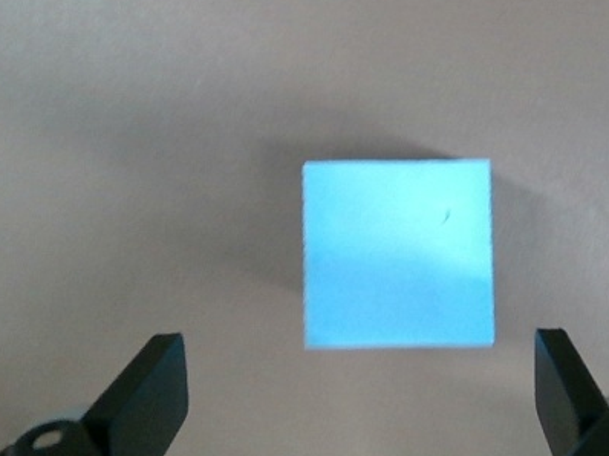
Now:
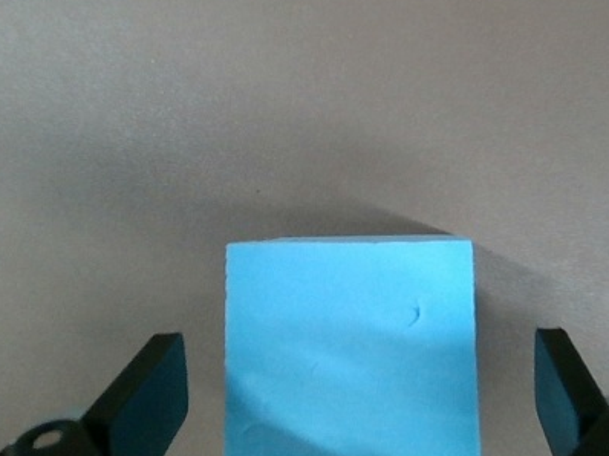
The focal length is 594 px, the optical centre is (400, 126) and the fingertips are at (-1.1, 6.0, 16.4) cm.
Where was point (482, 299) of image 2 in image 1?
[495, 210]
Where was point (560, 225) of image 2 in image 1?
[556, 155]
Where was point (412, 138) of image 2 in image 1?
[434, 84]
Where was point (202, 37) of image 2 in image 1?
out of view
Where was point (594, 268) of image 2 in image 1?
[581, 188]
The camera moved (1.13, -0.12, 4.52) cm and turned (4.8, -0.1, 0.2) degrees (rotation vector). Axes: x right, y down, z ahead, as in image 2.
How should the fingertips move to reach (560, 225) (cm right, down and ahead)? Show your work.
Match in image 1: (556, 155)
Lens distortion: small, but there's too little parallax to triangulate reliably
Estimated depth: about 19.8 cm
Right of the camera = (x - centre x) * depth / focal length = (560 - 400) * 19.8 / 594 = 5.3 cm
Down from the camera = (y - centre y) * depth / focal length = (225 - 126) * 19.8 / 594 = 3.3 cm
Offset = (right, down, depth) - fingertips = (5.3, 3.3, 19.8) - (-1.1, 6.0, 16.4) = (6.4, -2.7, 3.4) cm
Would the fingertips close on that exact spot? no
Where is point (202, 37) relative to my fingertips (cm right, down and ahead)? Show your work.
Match in image 1: out of view, so can't triangulate
Estimated depth: about 21.6 cm
Right of the camera = (x - centre x) * depth / focal length = (202 - 400) * 21.6 / 594 = -7.2 cm
Down from the camera = (y - centre y) * depth / focal length = (37 - 126) * 21.6 / 594 = -3.2 cm
Offset = (right, down, depth) - fingertips = (-7.2, -3.2, 21.6) - (-1.1, 6.0, 16.4) = (-6.1, -9.2, 5.2) cm
Would the fingertips close on that exact spot? no
